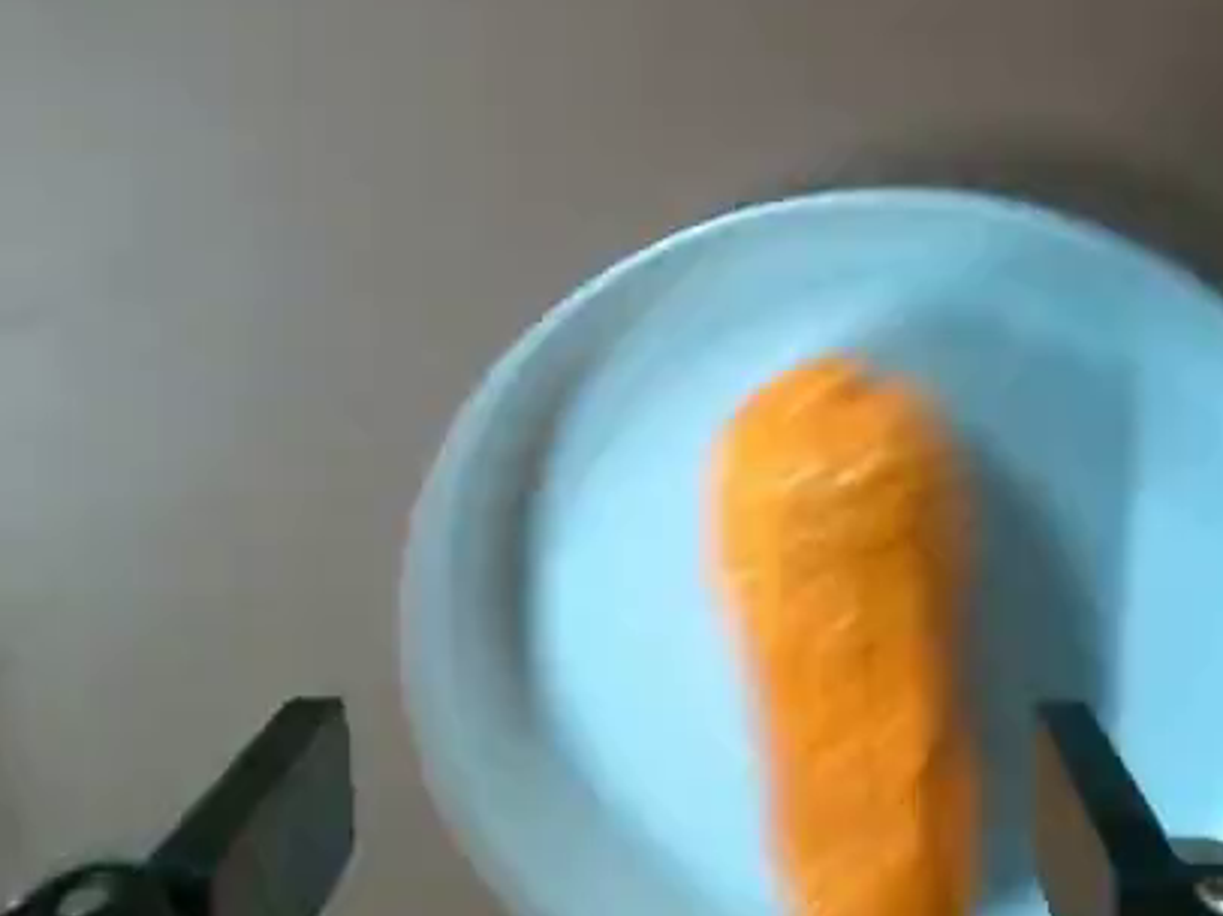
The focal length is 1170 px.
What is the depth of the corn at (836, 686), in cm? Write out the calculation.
Real span ≈ 3.9 cm
Edges: (747, 690), (961, 681)
Span in pixels = √((961 − 747)² + (690 − 681)²) = 214 px
Distance from the camera = focal length × real span / span in pixels = 1170 × 3.9 / 214 = 21.3 cm
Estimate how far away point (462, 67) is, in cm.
23.3
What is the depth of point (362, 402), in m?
0.253
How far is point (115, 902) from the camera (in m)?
0.095
